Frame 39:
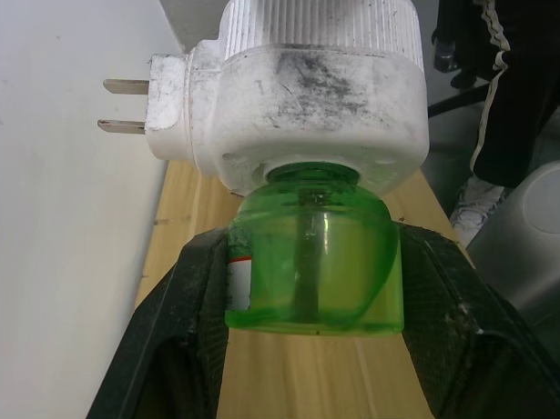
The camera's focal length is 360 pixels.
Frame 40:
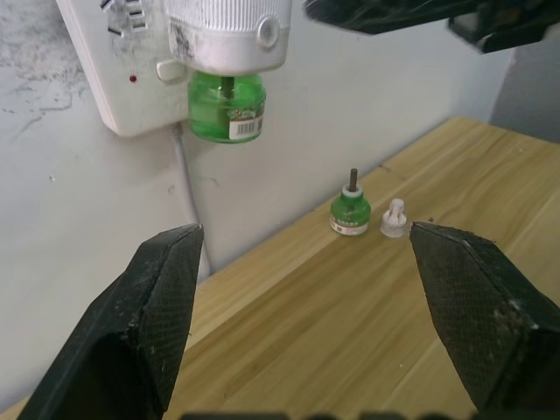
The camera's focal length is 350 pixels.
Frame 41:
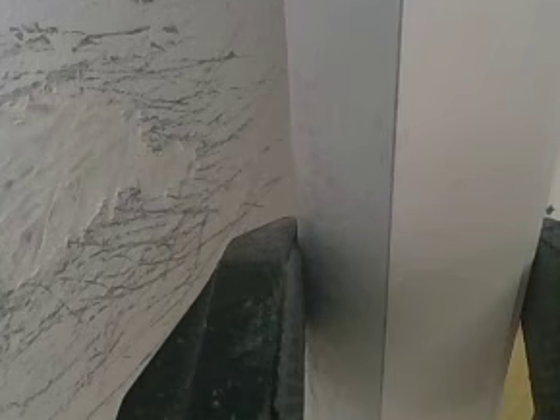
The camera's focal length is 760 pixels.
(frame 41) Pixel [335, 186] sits 3.2 inches from the camera.
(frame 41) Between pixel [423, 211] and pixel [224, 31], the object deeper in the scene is pixel [224, 31].
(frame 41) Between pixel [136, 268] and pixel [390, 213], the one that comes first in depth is pixel [390, 213].
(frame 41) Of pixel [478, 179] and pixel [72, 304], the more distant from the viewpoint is pixel [72, 304].
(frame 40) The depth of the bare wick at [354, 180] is 14.1 inches.
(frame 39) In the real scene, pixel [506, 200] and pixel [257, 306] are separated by 14.8 inches, point to point.
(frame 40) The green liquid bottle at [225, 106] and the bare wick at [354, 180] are 8.3 inches apart.
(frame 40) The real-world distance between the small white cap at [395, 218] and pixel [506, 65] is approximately 20.8 inches.
